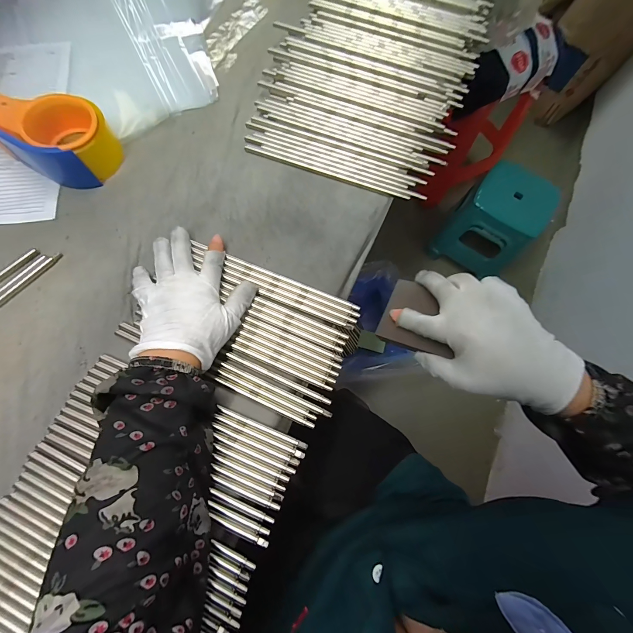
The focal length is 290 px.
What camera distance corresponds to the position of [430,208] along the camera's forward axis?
4.252 ft

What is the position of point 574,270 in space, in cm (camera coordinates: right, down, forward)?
(100.3, -17.9, 114.4)

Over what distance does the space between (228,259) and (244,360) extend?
0.120m

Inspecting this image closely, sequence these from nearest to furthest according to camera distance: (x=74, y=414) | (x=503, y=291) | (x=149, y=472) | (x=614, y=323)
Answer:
(x=149, y=472)
(x=503, y=291)
(x=74, y=414)
(x=614, y=323)

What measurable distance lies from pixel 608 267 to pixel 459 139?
2.250 ft

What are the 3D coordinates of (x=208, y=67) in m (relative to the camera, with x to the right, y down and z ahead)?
(-0.161, -0.368, 0.436)

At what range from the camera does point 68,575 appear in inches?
6.40

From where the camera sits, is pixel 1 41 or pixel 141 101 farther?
pixel 1 41

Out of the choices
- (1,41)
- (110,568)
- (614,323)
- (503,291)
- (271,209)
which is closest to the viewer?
(110,568)

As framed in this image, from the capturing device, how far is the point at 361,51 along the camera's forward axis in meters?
0.416

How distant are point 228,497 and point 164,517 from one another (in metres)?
0.082

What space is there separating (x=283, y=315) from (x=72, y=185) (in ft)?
1.046

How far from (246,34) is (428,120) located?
1.077 ft

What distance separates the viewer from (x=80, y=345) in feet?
1.006

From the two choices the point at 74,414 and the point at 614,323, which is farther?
the point at 614,323

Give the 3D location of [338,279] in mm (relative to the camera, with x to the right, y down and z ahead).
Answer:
(25, -43, 342)

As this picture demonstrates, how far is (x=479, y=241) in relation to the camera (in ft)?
3.410

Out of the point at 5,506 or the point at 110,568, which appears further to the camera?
the point at 5,506

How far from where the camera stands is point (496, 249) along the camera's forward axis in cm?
103.8

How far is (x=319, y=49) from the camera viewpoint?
40.7cm

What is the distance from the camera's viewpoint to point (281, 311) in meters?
0.321

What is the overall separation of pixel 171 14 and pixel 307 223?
17.66 inches

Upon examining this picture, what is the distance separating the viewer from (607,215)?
40.41 inches
